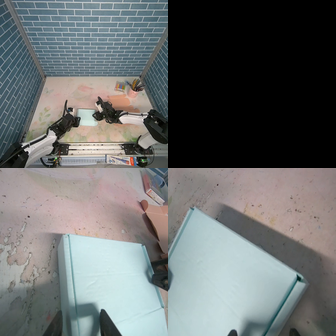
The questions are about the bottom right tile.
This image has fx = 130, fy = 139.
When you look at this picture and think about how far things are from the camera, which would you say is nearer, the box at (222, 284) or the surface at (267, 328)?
the surface at (267, 328)
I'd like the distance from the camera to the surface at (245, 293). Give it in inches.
4.1 inches
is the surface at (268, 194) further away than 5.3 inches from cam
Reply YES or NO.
YES
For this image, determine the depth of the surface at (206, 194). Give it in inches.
9.1 inches
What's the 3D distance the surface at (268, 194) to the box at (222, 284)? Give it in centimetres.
11.7 centimetres
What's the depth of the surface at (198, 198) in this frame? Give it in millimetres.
242 millimetres
